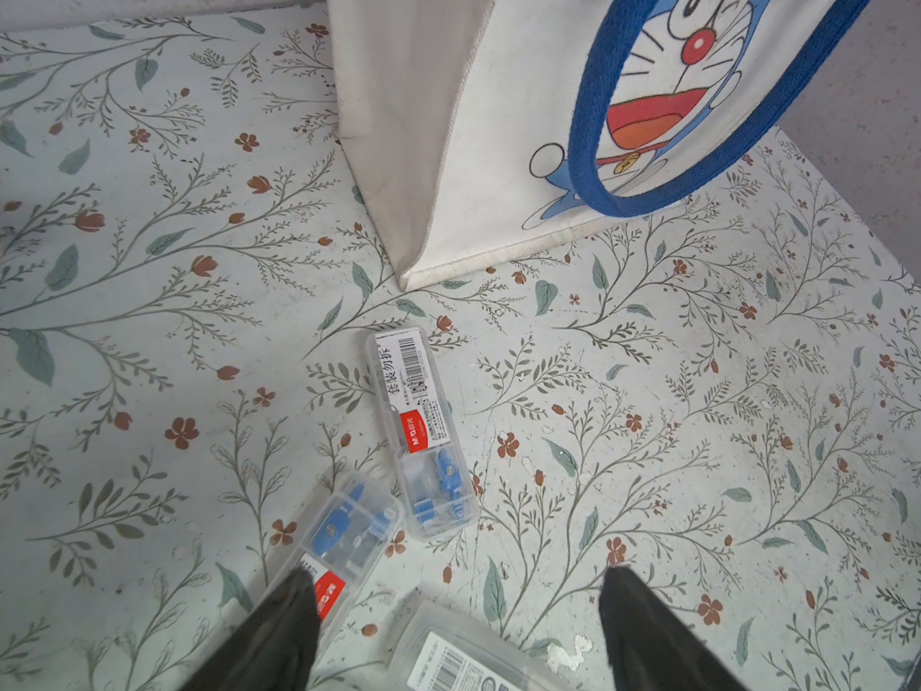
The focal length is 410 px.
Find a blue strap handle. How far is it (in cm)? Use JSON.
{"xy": [590, 129], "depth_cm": 19.4}
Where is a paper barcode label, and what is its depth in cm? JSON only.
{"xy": [412, 394], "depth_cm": 25.6}
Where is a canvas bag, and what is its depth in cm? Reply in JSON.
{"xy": [529, 119], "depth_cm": 20.5}
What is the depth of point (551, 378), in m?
0.302
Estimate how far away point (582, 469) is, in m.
0.283
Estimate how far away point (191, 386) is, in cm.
24.1
